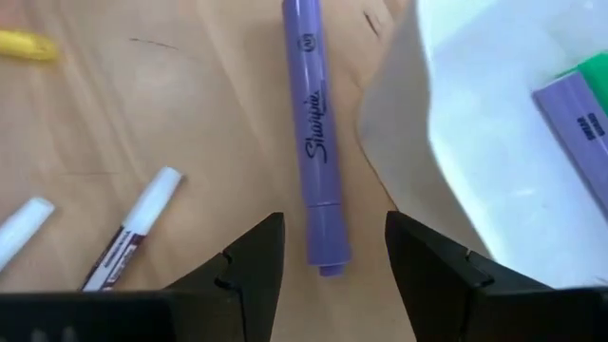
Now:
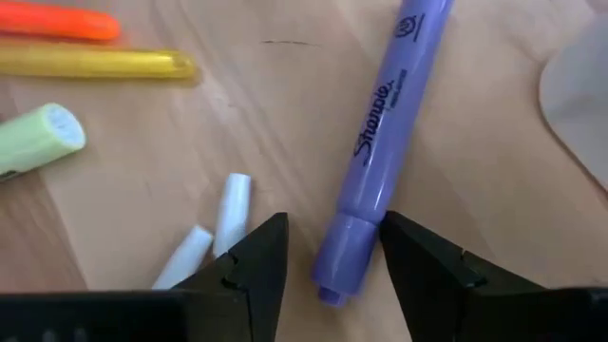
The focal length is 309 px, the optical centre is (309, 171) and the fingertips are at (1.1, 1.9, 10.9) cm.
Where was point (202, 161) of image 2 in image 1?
[55, 141]
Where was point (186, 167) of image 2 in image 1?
[40, 145]
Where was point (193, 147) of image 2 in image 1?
[49, 126]
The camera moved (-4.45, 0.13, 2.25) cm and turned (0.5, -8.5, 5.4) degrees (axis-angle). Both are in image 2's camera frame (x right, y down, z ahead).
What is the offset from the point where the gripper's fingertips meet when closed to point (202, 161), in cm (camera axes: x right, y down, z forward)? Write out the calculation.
Same point in image 1: (55, 141)
Lens distortion: small
With the camera's turn undone = (55, 141) rotated by (-0.5, 8.5, -5.4) degrees = (123, 166)
Disparity in x = 123 - 202 = -79 px
Pixels from centre = 123 - 309 = -186 px
Depth = (focal length * move right - pixels from centre * move ahead) / disparity = (309 * (-4.45) - (-186) * 2.25) / (-79) = (-1375.05 - (-418.5)) / (-79) = -956.55 / (-79) = 12.1 cm
Right of the camera = (x - centre x) * depth / focal length = (202 - 309) * 12.1 / 309 = -4.2 cm
Down from the camera = (y - centre y) * depth / focal length = (161 - 171) * 12.1 / 309 = -0.4 cm
Offset = (right, down, depth) - fingertips = (-4.2, -0.4, 12.1) - (1.1, 1.9, 10.9) = (-5.3, -2.3, 1.2) cm
Between the fingers? no
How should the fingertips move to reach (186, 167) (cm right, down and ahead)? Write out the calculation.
Same point in image 1: (40, 145)
Lens distortion: small
With the camera's turn undone = (40, 145) rotated by (-0.5, 8.5, -5.4) degrees = (111, 171)
Disparity in x = 111 - 186 = -75 px
Pixels from centre = 111 - 309 = -198 px
Depth = (focal length * move right - pixels from centre * move ahead) / disparity = (309 * (-4.45) - (-198) * 2.25) / (-75) = (-1375.05 - (-445.5)) / (-75) = -929.55 / (-75) = 12.4 cm
Right of the camera = (x - centre x) * depth / focal length = (186 - 309) * 12.4 / 309 = -4.9 cm
Down from the camera = (y - centre y) * depth / focal length = (167 - 171) * 12.4 / 309 = -0.2 cm
Offset = (right, down, depth) - fingertips = (-4.9, -0.2, 12.4) - (1.1, 1.9, 10.9) = (-6.0, -2.1, 1.5) cm
Between the fingers? no
